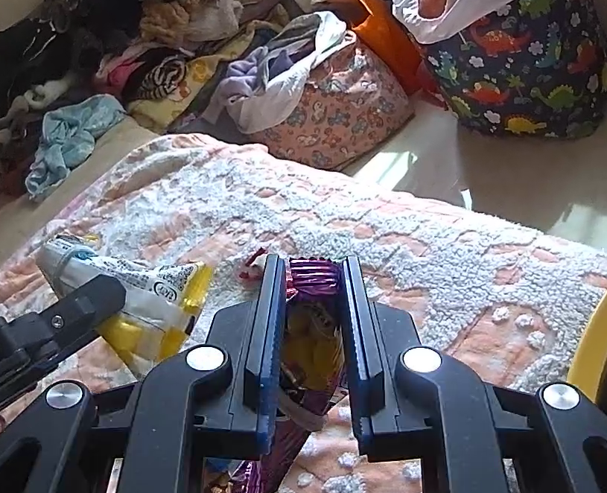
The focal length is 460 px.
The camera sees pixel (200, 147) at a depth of 72.6 centimeters.
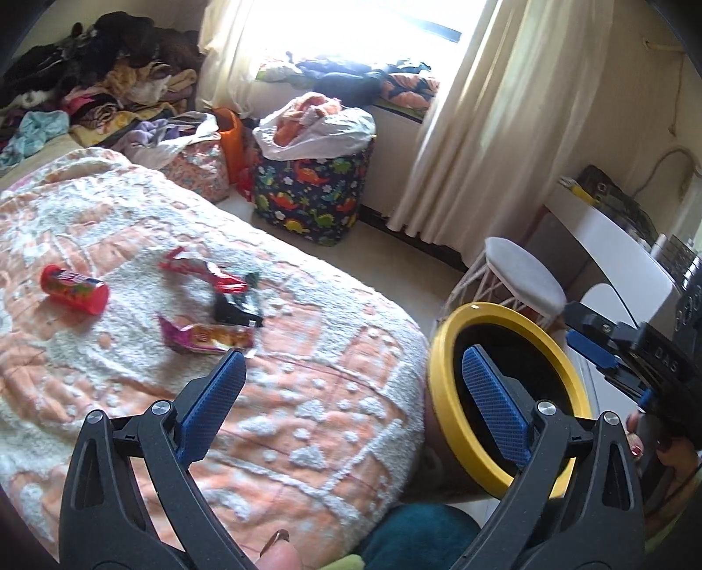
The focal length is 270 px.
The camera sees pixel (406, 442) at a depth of 21.0 centimeters.
